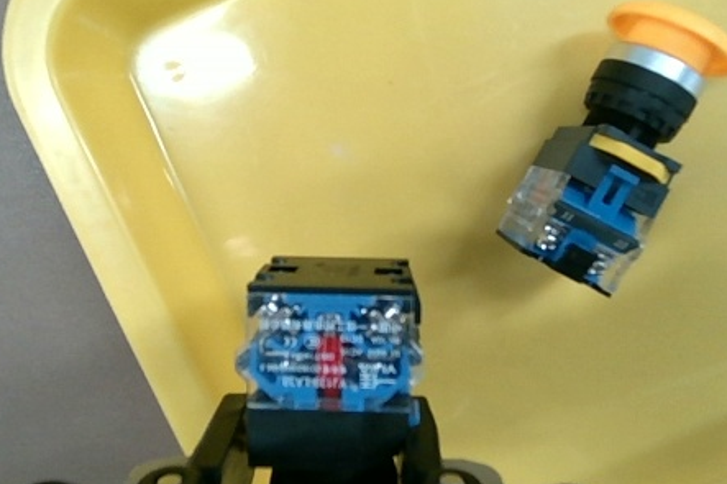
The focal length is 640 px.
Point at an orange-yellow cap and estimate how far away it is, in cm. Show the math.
Pixel: (665, 28)
Endpoints: (668, 53), (686, 11)
Apparent span = √((686 - 668)² + (53 - 11)²) = 46 px
Physical span ≈ 1.2 cm
Depth = focal length · physical span / apparent span = 640 · 1.2 / 46 = 16.7 cm
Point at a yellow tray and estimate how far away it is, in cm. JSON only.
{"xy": [322, 46], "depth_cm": 19.9}
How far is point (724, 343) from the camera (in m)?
0.214
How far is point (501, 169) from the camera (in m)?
0.205
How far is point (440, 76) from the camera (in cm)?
20.1
